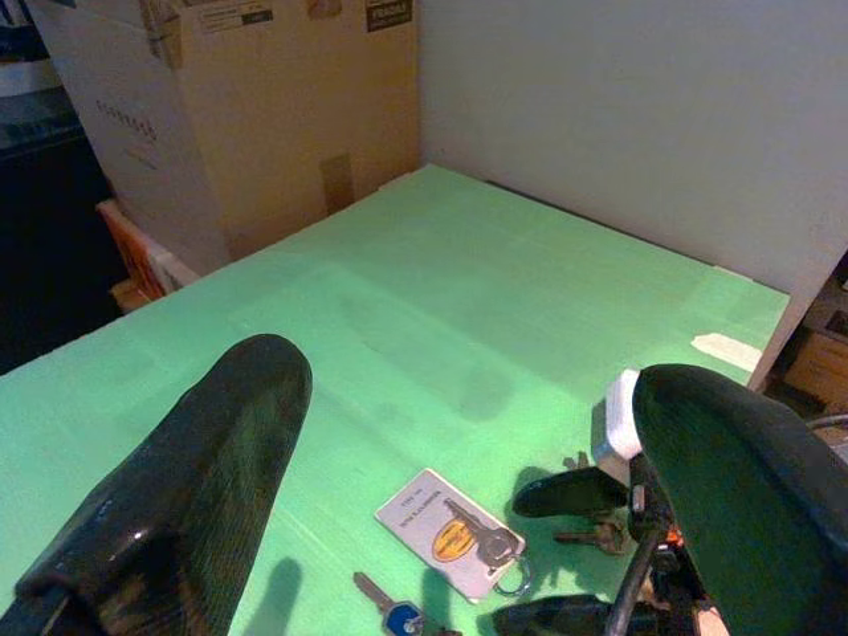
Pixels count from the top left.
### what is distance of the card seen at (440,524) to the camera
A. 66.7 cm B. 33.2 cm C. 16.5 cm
B

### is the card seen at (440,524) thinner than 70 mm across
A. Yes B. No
A

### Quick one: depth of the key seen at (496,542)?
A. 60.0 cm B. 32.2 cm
B

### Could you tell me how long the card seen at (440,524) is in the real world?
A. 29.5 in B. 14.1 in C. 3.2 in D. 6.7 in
C

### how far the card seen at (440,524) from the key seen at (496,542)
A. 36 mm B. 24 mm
A

